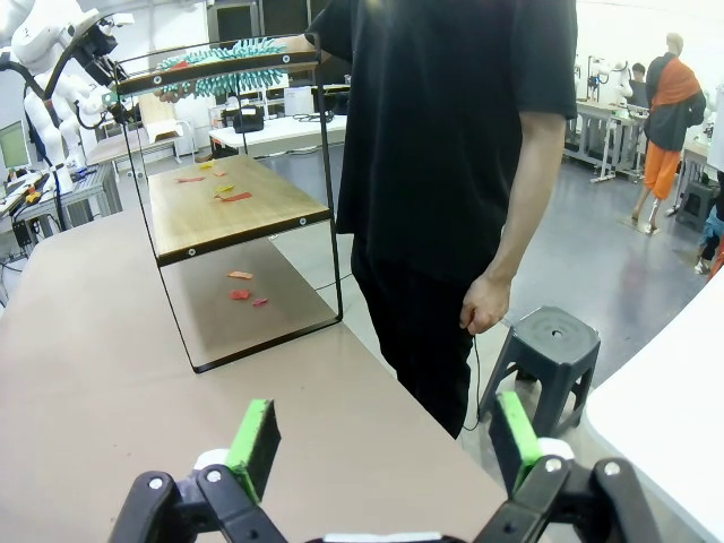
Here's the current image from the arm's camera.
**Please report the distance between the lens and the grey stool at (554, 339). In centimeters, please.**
Looks like 110.8 cm.

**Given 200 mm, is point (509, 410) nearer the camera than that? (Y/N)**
Y.

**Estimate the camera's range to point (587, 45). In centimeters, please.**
413.7 cm from the camera.

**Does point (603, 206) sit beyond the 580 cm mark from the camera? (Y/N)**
N.

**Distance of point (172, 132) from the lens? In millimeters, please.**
It's roughly 1972 mm from the lens.

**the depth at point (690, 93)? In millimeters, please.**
Roughly 1893 mm from the viewpoint.

